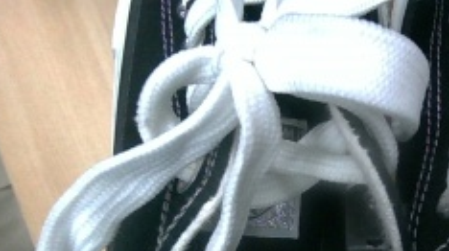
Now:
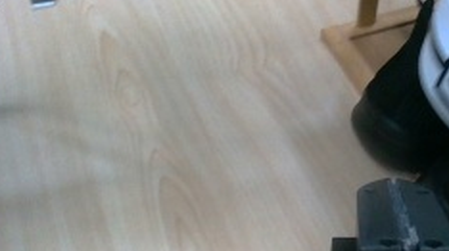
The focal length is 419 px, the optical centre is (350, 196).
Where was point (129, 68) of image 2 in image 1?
out of view
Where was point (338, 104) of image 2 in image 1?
out of view
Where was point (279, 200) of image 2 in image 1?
out of view
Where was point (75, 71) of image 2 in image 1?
out of view
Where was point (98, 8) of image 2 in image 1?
out of view
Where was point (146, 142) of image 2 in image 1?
out of view
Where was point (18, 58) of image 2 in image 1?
out of view
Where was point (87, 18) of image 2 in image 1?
out of view
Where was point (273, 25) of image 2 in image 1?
out of view
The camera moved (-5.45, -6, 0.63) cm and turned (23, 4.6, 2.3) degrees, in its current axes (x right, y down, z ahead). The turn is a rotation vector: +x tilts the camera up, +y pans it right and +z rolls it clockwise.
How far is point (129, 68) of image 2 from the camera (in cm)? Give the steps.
Same point in image 1: out of view, so can't triangulate
Estimated depth ≈ 37.5 cm
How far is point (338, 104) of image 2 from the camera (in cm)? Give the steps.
Same point in image 1: out of view, so can't triangulate
Estimated depth ≈ 37.4 cm
